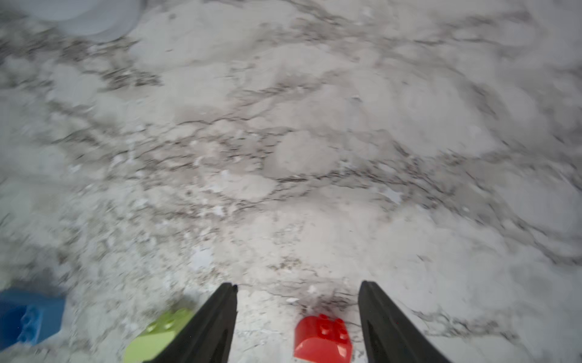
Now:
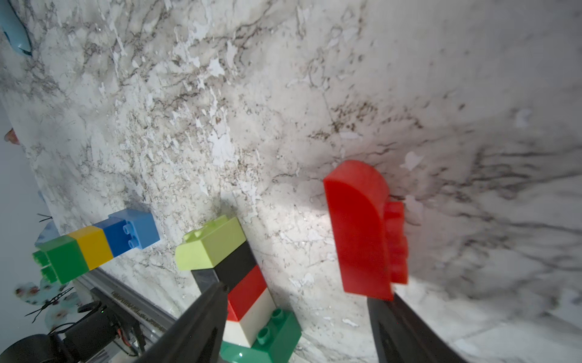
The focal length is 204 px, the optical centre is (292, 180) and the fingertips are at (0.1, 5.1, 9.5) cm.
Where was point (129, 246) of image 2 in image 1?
[16, 341]
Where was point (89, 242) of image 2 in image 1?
out of view
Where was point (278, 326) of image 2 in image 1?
out of view
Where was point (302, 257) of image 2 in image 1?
[241, 343]
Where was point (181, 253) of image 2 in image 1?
[134, 347]
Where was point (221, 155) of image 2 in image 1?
[198, 261]
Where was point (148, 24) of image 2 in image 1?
[171, 162]
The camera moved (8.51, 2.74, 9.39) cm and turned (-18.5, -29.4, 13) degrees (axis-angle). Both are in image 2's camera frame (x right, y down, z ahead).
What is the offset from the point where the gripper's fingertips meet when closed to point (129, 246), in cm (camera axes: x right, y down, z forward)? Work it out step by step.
In image 1: (16, 341)
Lens distortion: small
With the camera's turn undone = (16, 341) rotated by (18.5, 29.4, -13) degrees = (235, 246)
Parallax in x = 235 - 129 = 106 px
Pixels from centre = 235 - 292 = -57 px
Depth = (focal length × move right - pixels from centre × move ahead) / parallax = (204 × 8.51 - (-57) × 9.39) / 106 = (1736.04 - (-535.23)) / 106 = 2271.27 / 106 = 21.4 cm
Right of the camera ≈ -17.2 cm
Down from the camera ≈ 6.6 cm
From the fingertips = (right, down, depth) - fingertips = (-17.2, 6.6, 21.4) - (0.1, 5.1, 9.5) = (-17.3, 1.5, 11.9) cm
Between the fingers? no
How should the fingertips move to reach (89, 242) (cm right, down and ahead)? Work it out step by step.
In image 1: out of view, so can't triangulate
Estimated depth ≈ 19.4 cm
Right of the camera ≈ -19.4 cm
Down from the camera ≈ 5.6 cm
From the fingertips = (right, down, depth) - fingertips = (-19.4, 5.6, 19.4) - (0.1, 5.1, 9.5) = (-19.5, 0.5, 9.9) cm
Between the fingers? no
